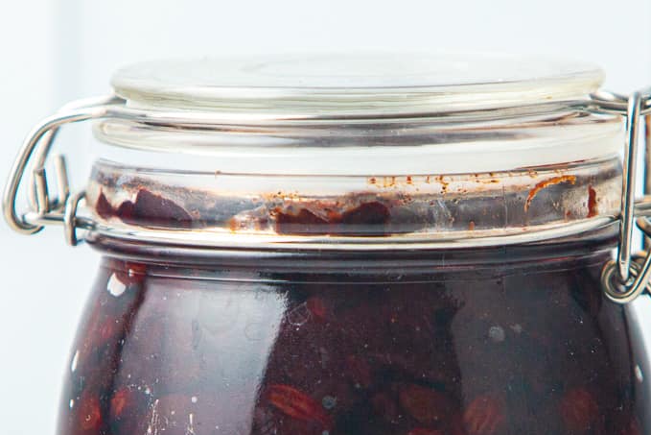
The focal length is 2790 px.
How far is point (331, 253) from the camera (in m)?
0.464
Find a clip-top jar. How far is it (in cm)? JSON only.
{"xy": [360, 361], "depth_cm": 46.1}
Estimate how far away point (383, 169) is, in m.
0.466
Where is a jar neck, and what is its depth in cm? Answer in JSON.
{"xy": [352, 208], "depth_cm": 46.5}
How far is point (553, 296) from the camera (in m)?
0.477
